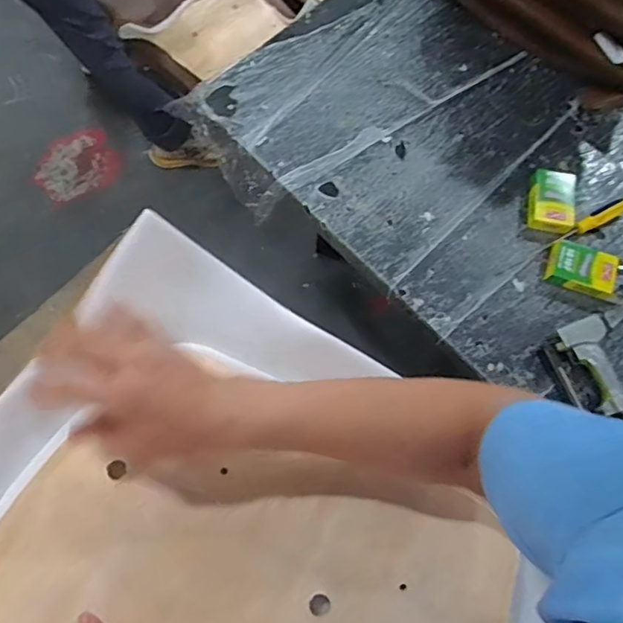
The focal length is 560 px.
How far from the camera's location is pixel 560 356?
0.946 meters

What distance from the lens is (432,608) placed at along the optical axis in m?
0.488

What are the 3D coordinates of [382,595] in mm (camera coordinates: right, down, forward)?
(63, 252, 493)

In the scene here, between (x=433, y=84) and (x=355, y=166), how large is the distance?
0.252m

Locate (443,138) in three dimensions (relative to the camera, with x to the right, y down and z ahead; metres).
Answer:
(0.259, -0.339, 1.086)

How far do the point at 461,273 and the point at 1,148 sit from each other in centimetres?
167.1

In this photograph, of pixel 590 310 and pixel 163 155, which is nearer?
pixel 590 310

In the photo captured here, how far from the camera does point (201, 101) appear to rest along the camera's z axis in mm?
1080

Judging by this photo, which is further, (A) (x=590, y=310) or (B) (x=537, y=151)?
(B) (x=537, y=151)

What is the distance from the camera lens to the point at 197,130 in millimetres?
1137

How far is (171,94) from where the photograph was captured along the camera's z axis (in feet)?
5.615

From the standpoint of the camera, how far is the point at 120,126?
1887mm

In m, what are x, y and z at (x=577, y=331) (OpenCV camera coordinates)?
(0.462, 0.035, 0.964)

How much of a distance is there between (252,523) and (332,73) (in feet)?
3.012

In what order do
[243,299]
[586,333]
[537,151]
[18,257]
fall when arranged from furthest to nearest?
1. [18,257]
2. [537,151]
3. [586,333]
4. [243,299]

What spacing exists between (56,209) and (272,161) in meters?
1.090

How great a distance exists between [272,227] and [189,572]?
4.659 feet

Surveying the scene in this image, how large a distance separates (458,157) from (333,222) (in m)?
0.281

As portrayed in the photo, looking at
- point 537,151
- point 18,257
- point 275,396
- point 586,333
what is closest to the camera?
point 275,396

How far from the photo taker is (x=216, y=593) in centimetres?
49.1

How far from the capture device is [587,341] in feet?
3.126

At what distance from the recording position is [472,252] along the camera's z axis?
1020 millimetres
